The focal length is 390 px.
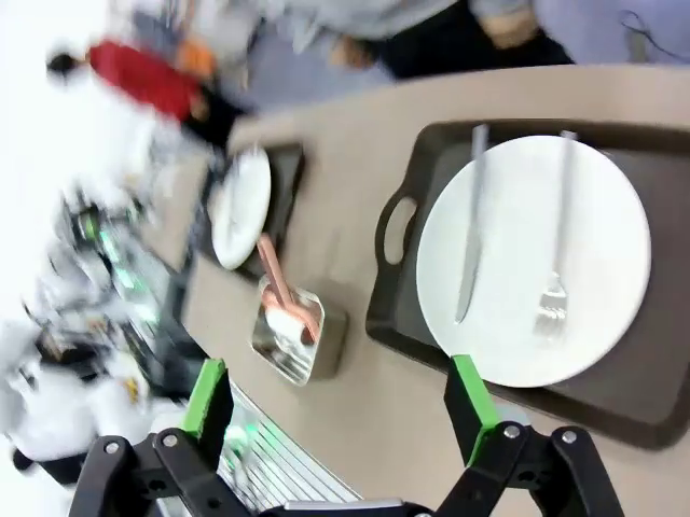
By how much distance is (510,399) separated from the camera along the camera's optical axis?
0.358 metres

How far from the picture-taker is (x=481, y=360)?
380mm

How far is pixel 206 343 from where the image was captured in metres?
0.916

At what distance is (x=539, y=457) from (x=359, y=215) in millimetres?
512

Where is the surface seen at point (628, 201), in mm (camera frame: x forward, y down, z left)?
(293, -57, -260)

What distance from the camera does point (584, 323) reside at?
31.3 centimetres

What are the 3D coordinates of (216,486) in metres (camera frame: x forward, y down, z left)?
(0.075, 0.050, 0.029)

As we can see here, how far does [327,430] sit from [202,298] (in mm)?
583

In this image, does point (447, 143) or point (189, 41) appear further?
point (189, 41)

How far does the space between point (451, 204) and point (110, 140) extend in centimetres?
435.8

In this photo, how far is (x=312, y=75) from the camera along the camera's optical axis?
251.0 centimetres

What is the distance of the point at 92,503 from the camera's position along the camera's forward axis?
0.063 meters

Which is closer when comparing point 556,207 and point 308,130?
point 556,207

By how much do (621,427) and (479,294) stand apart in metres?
0.209

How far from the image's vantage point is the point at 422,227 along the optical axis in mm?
490

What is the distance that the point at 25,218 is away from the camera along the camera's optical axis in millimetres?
3129

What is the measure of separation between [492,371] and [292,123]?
2.130 feet

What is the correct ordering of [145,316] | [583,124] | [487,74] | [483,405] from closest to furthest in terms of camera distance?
1. [483,405]
2. [583,124]
3. [487,74]
4. [145,316]

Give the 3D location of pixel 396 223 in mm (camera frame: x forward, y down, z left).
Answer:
(526, -54, -68)

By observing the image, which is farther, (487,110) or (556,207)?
(487,110)

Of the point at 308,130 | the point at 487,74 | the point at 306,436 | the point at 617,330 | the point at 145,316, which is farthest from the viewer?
the point at 145,316

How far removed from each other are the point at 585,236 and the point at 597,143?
101mm

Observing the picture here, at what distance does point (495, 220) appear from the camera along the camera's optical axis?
413 millimetres
